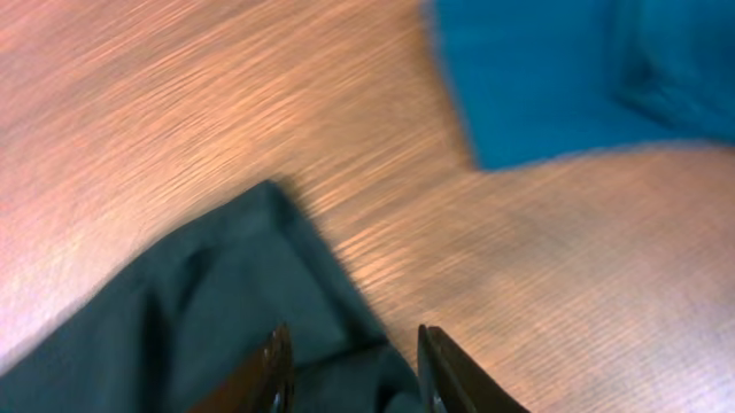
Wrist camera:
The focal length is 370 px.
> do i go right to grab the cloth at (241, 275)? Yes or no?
No
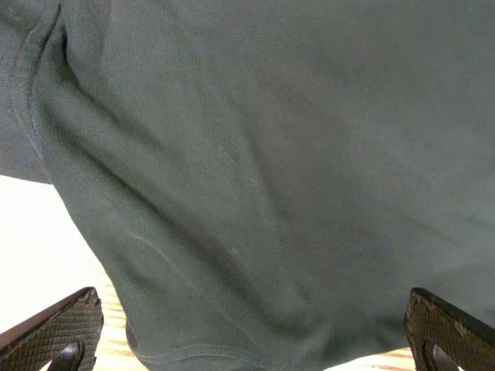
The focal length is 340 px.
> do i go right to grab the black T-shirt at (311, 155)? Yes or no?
Yes
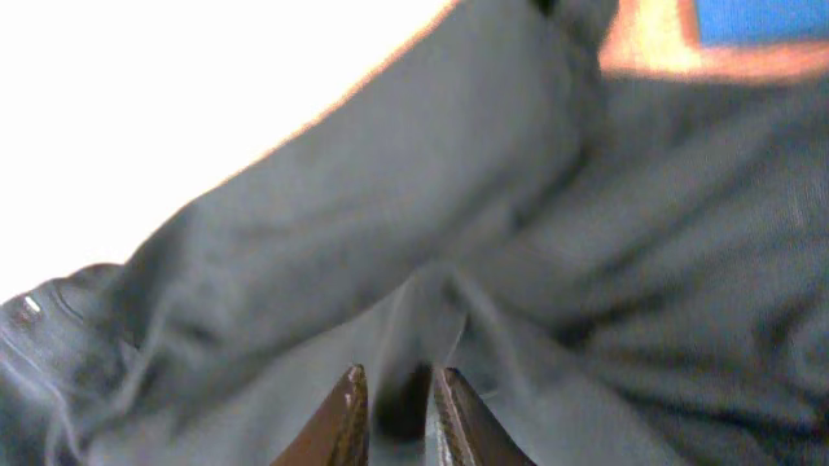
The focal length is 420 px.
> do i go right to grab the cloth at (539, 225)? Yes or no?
Yes
